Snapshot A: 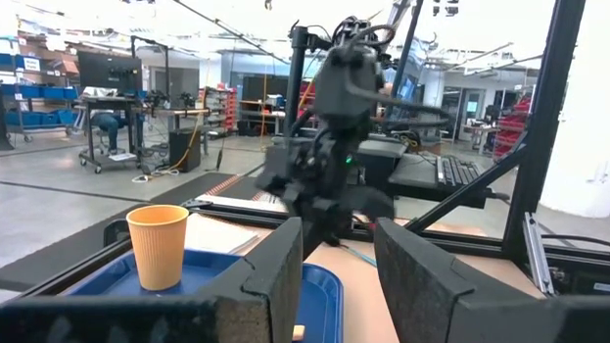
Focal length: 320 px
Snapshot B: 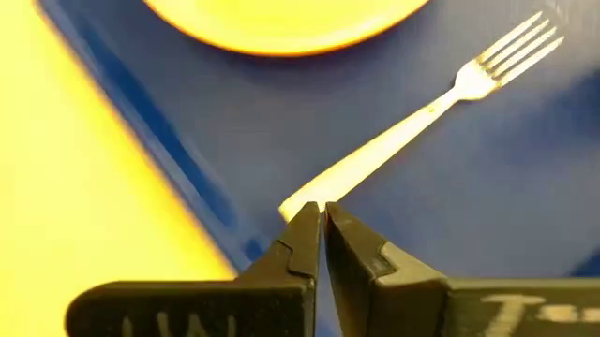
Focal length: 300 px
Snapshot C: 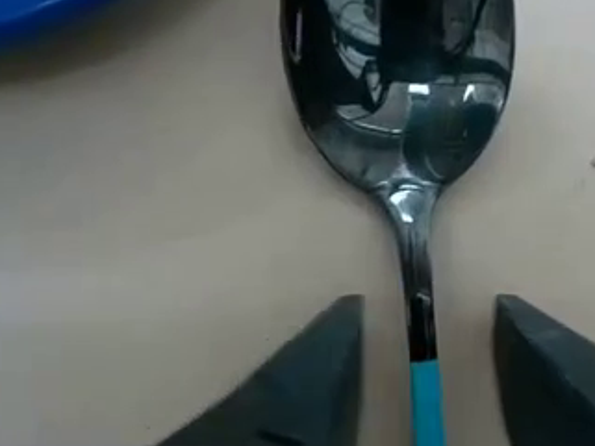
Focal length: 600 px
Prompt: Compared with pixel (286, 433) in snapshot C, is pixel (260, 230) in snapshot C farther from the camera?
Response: Yes.

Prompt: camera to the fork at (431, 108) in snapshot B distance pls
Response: 19.7 cm.

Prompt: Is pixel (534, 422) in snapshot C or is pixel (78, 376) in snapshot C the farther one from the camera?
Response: Pixel (78, 376) in snapshot C.

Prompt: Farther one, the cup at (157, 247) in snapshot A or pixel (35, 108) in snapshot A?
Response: Pixel (35, 108) in snapshot A.

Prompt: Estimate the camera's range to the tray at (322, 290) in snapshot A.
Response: 52.2 cm.

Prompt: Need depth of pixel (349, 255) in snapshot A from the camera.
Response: 67.2 cm.

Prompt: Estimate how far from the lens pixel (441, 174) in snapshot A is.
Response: 97.3 cm.

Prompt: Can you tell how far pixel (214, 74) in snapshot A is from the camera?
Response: 524.5 cm.

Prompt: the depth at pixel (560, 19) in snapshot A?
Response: 52.0 cm.

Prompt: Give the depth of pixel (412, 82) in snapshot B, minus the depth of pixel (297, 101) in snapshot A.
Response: -92.9 cm.

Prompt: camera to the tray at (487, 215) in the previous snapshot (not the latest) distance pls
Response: 19.1 cm.

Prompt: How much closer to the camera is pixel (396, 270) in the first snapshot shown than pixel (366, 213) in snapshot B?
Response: 11.2 cm.

